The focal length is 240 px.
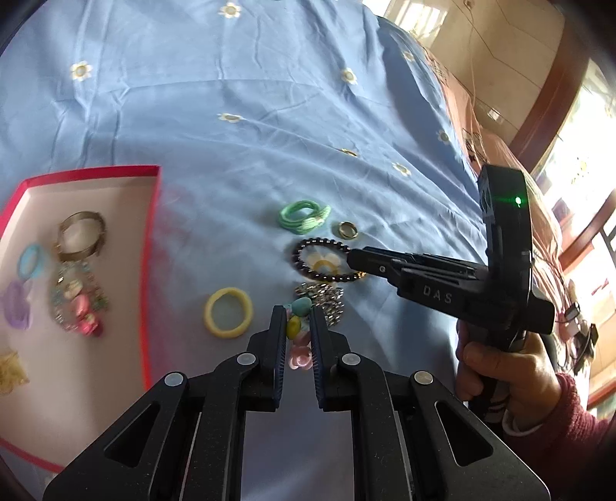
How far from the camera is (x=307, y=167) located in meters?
0.301

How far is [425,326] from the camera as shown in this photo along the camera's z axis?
0.195 metres

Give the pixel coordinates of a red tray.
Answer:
[144, 247]

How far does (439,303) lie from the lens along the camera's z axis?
0.120 metres

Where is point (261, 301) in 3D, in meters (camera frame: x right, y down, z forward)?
(-0.028, 0.037, 0.182)

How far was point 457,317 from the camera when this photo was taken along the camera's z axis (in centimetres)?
11.4

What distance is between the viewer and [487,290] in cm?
10.7

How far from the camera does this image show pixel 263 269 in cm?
20.3

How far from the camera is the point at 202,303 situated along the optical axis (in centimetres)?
16.7

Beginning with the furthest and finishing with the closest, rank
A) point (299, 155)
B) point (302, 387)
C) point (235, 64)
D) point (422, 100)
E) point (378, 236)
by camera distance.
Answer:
1. point (422, 100)
2. point (235, 64)
3. point (299, 155)
4. point (378, 236)
5. point (302, 387)

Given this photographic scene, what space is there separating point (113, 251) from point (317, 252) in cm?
19.5

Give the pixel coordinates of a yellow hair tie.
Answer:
[227,312]

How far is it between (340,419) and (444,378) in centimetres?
10.7

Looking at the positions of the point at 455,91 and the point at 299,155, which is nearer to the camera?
the point at 299,155

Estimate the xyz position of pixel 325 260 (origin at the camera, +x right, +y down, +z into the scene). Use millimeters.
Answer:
(27, 7, 231)

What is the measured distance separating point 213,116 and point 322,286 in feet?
1.075

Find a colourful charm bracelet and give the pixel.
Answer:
(300, 306)

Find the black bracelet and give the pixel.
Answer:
(308, 247)

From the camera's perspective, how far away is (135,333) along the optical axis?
13.5 cm

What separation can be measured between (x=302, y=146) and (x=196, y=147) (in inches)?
6.13

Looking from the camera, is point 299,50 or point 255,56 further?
point 299,50
